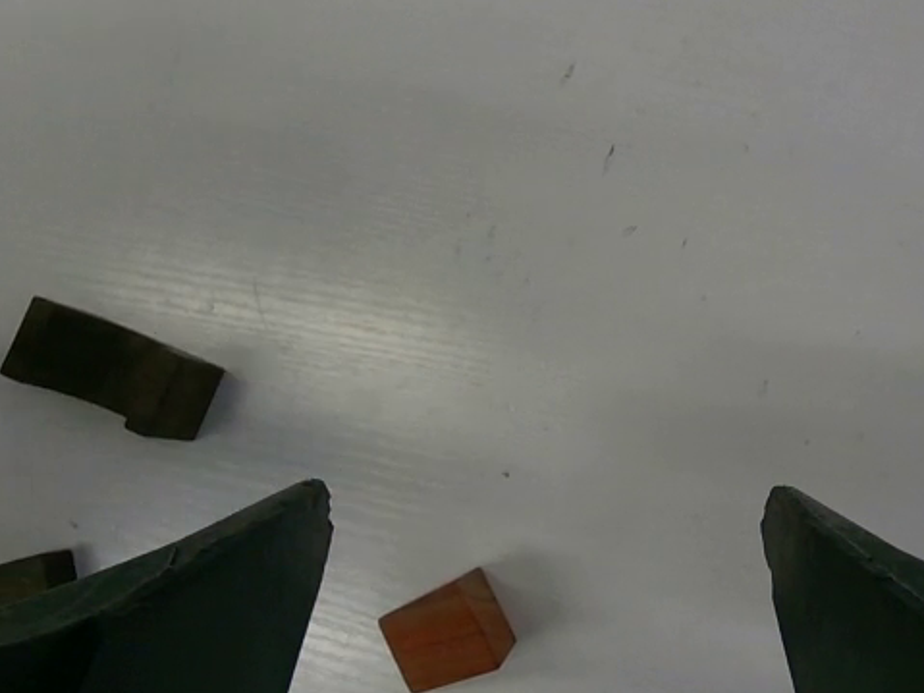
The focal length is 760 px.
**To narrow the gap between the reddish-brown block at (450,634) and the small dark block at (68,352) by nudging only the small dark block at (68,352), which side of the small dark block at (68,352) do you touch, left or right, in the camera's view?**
left

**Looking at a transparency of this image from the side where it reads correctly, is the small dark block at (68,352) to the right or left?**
left

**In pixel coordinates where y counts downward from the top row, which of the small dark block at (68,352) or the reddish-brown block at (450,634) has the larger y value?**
the reddish-brown block

